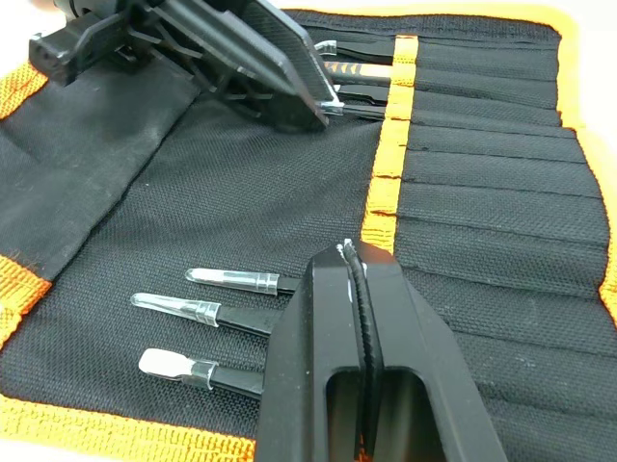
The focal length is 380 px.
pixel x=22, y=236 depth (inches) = 5
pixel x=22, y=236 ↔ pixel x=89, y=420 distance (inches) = 3
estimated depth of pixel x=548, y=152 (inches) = 5
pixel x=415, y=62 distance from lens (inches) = 7
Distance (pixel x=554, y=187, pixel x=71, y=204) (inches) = 7
